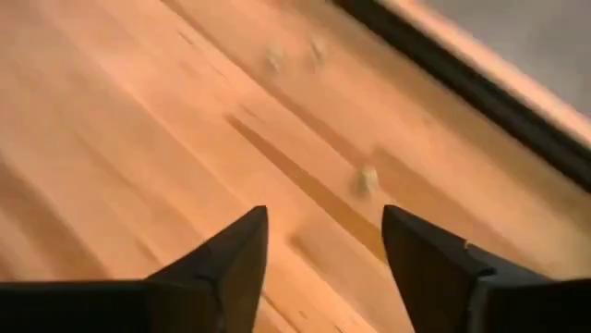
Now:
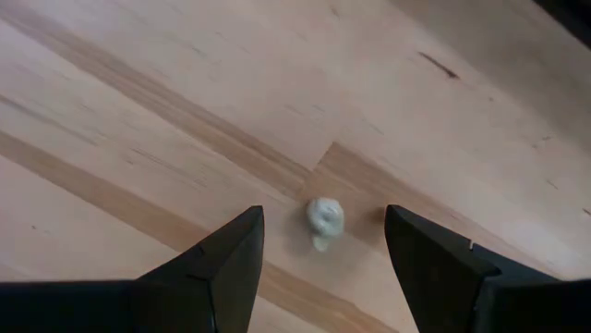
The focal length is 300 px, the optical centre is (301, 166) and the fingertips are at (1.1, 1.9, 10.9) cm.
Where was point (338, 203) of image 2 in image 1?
[375, 170]
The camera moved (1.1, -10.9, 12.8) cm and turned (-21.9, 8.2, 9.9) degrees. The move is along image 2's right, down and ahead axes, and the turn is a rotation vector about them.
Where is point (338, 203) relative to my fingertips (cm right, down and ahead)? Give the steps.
Same point in image 1: (375, 170)
Lens distortion: small
Corrected for the turn = (375, 170) rotated by (21.9, -8.2, -9.9) degrees = (324, 42)
Disparity in y = 42 - 203 = -161 px
Pixels from centre = 42 - 166 = -124 px
Depth = (focal length * move down - pixels from centre * move ahead) / disparity = (300 * (-10.9) - (-124) * 12.8) / (-161) = (-3270 - (-1587.2)) / (-161) = -1682.8 / (-161) = 10.5 cm
Right of the camera = (x - centre x) * depth / focal length = (338 - 301) * 10.5 / 300 = 1.3 cm
Down from the camera = (y - centre y) * depth / focal length = (203 - 166) * 10.5 / 300 = 1.3 cm
From the fingertips = (right, down, depth) - fingertips = (1.3, 1.3, 10.5) - (1.1, 1.9, 10.9) = (0.2, -0.6, -0.4) cm
Between the fingers? yes
